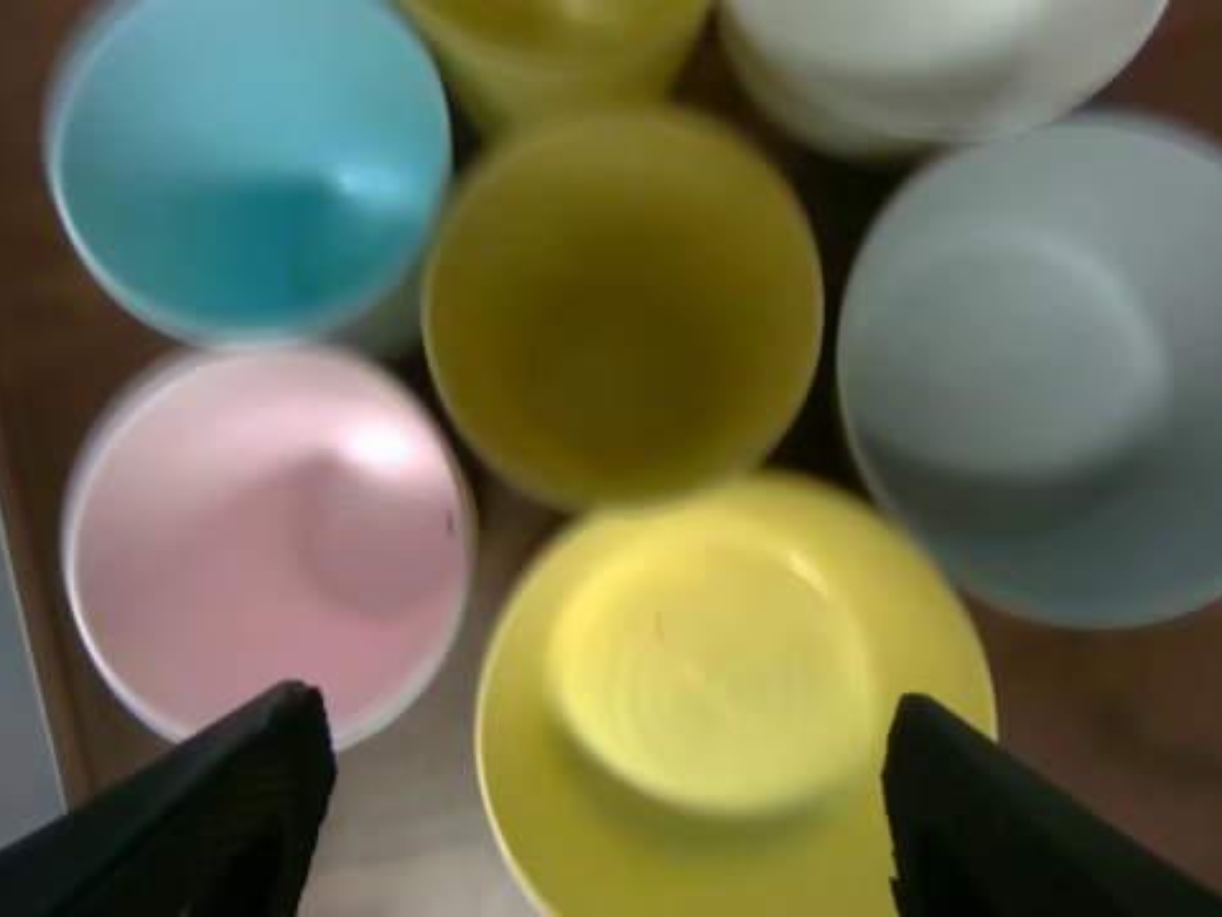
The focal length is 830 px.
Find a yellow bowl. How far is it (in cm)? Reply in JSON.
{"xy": [663, 696], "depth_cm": 23.0}
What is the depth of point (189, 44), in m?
0.168
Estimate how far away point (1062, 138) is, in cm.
19.6
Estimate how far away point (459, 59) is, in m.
0.163
